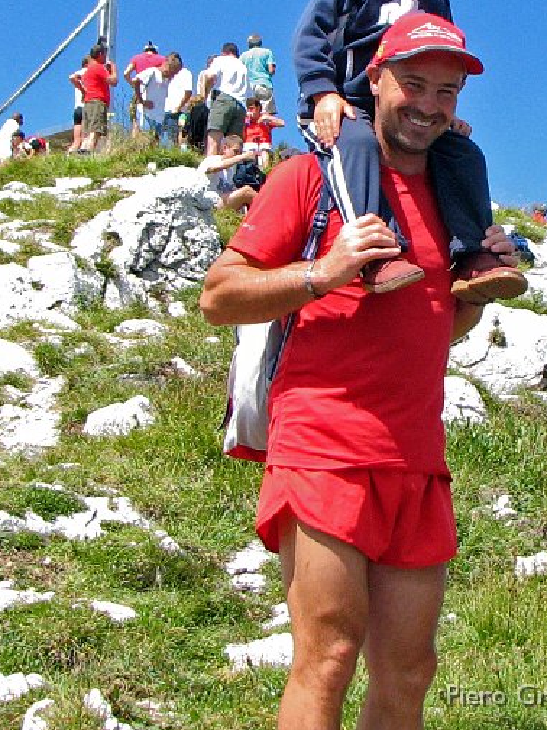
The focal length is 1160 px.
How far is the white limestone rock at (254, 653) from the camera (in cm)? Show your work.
Endpoints: (224, 653), (293, 649)
Physical span ~ 29.9 cm
Span in the image = sqrt((293 - 224)**2 + (653 - 649)**2) = 69 px
Depth = focal length * physical span / span in the image = 1160 * 29.9 / 69 = 502.7 cm
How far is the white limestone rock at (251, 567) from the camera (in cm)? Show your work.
Endpoints: (253, 541), (253, 594)
Physical span ~ 28.0 cm
Span in the image = 594 - 541 = 53 px
Depth = focal length * physical span / span in the image = 1160 * 28.0 / 53 = 612.8 cm
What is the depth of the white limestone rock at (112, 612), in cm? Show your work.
Endpoints: (86, 604), (135, 619)
Physical span ~ 23.3 cm
Span in the image = sqrt((135 - 86)**2 + (619 - 604)**2) = 51 px
Depth = focal length * physical span / span in the image = 1160 * 23.3 / 51 = 530.0 cm
